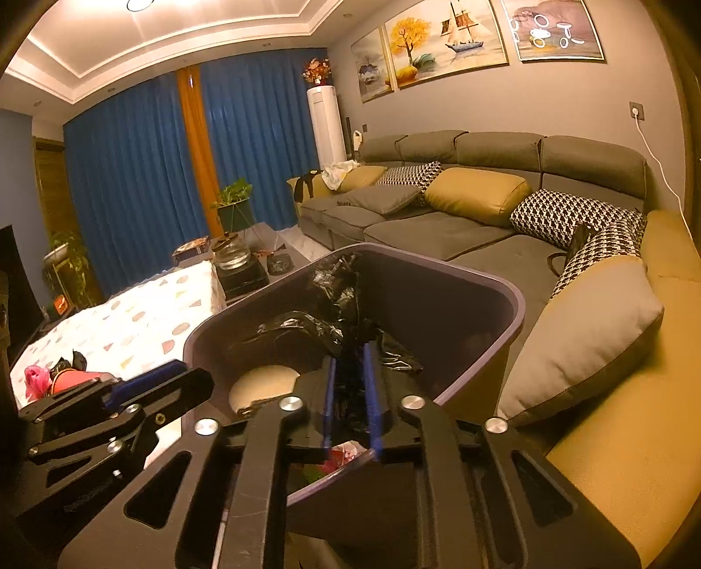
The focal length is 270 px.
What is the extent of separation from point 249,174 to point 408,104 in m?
1.947

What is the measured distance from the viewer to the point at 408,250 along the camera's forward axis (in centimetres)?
121.2

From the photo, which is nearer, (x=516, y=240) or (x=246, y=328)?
(x=246, y=328)

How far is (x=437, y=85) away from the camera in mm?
1634

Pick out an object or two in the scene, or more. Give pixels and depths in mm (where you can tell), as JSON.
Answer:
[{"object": "dark coffee table", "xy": [298, 258], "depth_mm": 1201}, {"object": "pink bag", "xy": [37, 381]}, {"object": "white patterned cloth", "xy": [132, 324], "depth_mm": 373}, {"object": "purple-grey trash bin", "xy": [519, 307], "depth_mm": 137}]

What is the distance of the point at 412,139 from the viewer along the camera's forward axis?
1967 mm

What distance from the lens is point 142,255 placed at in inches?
99.77

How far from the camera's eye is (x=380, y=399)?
0.271ft

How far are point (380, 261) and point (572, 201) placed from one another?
1.135 metres

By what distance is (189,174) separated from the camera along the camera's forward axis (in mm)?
2533

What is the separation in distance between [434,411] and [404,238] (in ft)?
4.120

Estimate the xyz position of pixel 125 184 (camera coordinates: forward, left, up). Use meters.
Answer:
(2.169, 2.582, 1.186)

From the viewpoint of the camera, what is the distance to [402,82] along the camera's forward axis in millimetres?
1924

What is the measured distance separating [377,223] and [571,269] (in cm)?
112.0

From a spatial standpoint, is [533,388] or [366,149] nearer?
[533,388]

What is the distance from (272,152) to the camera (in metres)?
2.897

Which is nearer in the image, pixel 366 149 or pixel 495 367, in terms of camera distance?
pixel 495 367

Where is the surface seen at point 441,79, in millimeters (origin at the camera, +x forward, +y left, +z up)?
(1563, -720, 1612)
